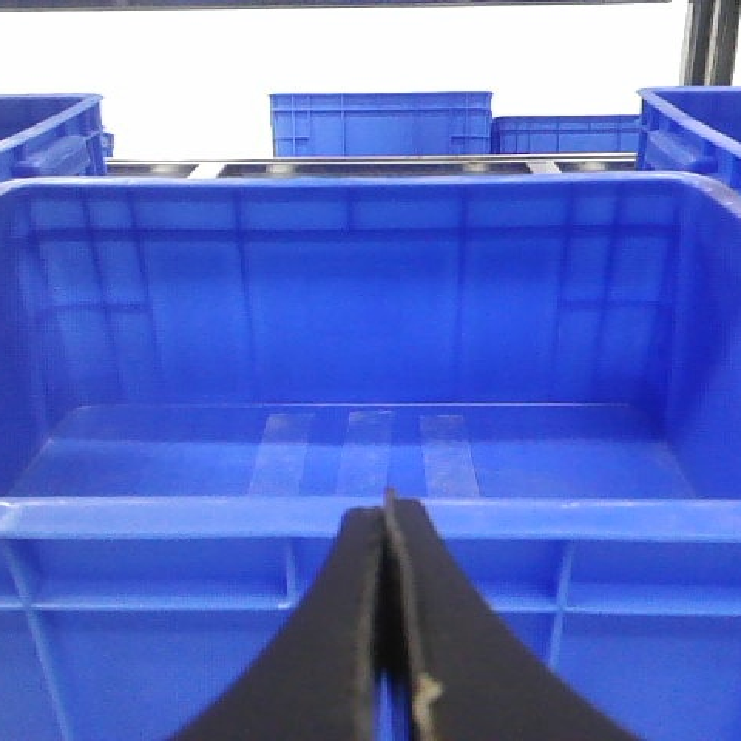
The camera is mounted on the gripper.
Vertically, in the tool's frame, how far is it from the tool tip's line to the open blue plastic box near (375, 519)?
Up 1.2cm.
Along the viewing direction, how far away is the open blue plastic box near (375, 519)?
1) 3.3cm
2) 6.0cm
3) 10.7cm
3
